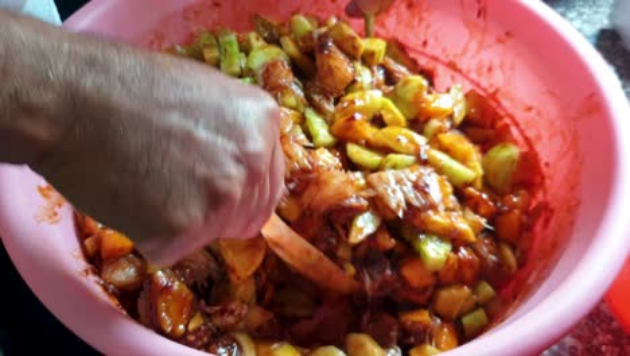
1. Tell me if the pale green vegetable piece at 501,166 is wider than 0.9 cm. Return JSON.
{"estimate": true}
